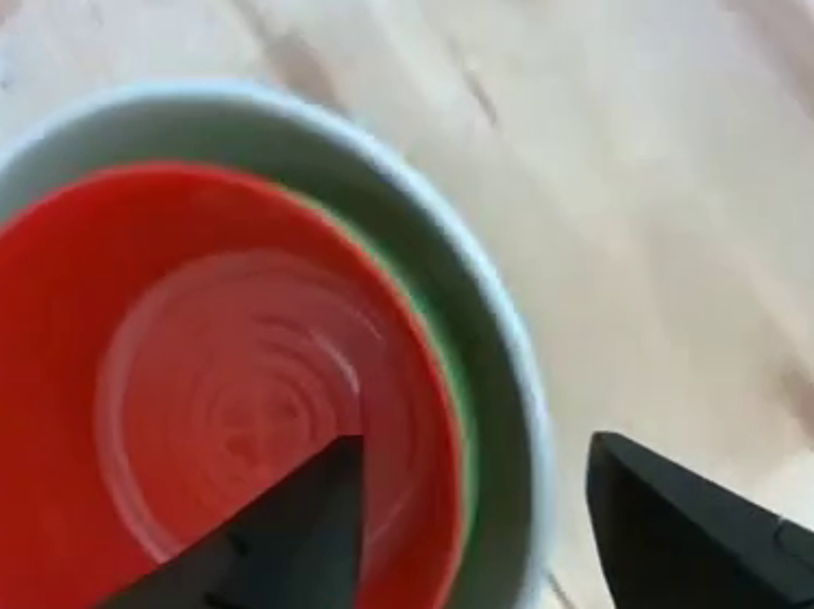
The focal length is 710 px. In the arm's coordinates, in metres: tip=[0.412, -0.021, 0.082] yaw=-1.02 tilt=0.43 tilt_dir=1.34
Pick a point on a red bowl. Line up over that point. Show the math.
Red bowl: at (57, 466)
Going straight down, the gripper lands at: (561, 401)
Offset right in the picture ≈ -0.117 m
Offset up in the picture ≈ -0.014 m
Picture right, in the arm's axes = (cos(yaw), sin(yaw)) = (cos(-1.02), sin(-1.02)) = (0.523, -0.852)
Picture up, in the arm's axes = (-sin(yaw), cos(yaw)) = (0.852, 0.523)
Move = offset right × picture right + offset up × picture up = -0.117 × (0.523, -0.852) + (-0.014) × (0.852, 0.523) = (-0.073, 0.092) m
New position = tip + move = (0.412, -0.021) + (-0.073, 0.092) = (0.339, 0.071) m
Distance to move = √((-0.073)² + 0.092²) = 0.117 m
Lined up before moving (within 0.02 m)? 0.117 ≥ 0.02, so no
